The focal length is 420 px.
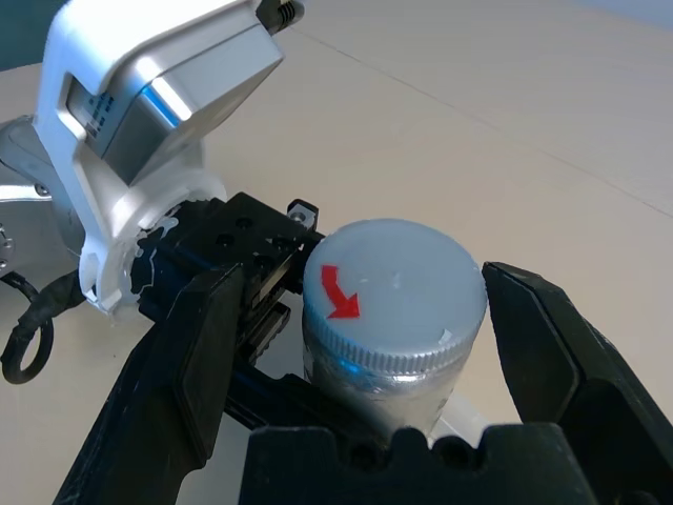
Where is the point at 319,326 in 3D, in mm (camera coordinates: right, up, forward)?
(-3, -20, 109)

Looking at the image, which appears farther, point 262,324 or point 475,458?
point 262,324

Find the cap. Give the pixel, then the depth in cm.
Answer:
(396,288), 11.3 cm

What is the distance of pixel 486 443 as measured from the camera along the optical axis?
6.0 cm

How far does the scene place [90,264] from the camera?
13.1 centimetres

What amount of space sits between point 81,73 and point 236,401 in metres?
0.091

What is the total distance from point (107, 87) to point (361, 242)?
7.4 cm

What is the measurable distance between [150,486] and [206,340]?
28 millimetres

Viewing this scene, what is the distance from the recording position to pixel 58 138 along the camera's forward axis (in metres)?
0.101

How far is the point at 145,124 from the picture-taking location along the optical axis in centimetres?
9.1

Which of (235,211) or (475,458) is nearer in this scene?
(475,458)

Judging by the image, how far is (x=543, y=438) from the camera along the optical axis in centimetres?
6.1

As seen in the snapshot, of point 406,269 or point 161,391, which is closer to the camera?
point 161,391

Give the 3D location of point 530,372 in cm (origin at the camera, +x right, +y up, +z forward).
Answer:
(4.6, -2.8, 9.6)

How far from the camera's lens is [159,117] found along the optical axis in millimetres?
88

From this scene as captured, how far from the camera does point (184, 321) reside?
87 millimetres

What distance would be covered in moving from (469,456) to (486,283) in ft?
0.231

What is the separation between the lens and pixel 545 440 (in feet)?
0.198
